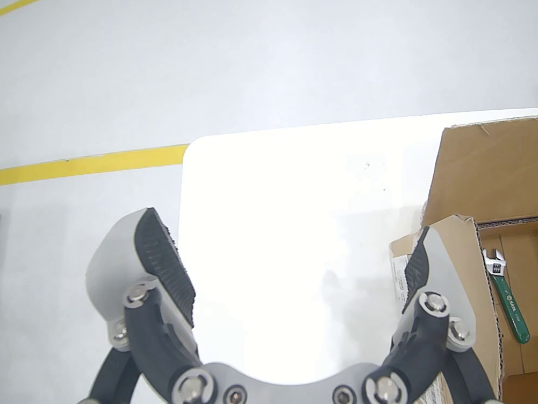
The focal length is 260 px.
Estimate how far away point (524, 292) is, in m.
0.394
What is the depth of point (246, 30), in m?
1.338
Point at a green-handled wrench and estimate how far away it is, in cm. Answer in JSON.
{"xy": [494, 264], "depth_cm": 40.3}
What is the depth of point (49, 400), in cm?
110.5
